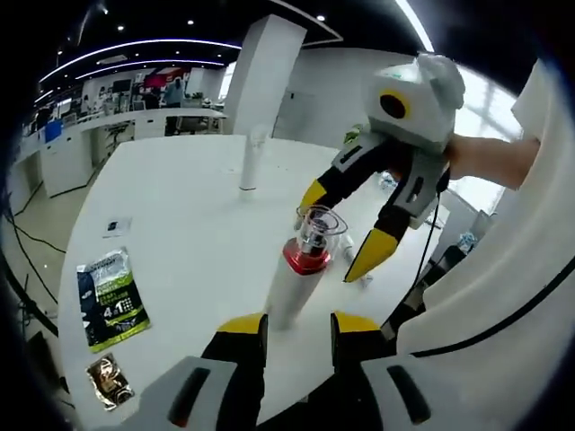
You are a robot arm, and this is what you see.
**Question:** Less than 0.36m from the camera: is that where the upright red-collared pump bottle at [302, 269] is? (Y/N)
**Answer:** Y

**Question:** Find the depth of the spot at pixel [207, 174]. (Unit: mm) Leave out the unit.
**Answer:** 511

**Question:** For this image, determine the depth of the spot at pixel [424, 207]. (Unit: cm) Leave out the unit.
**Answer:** 11.9

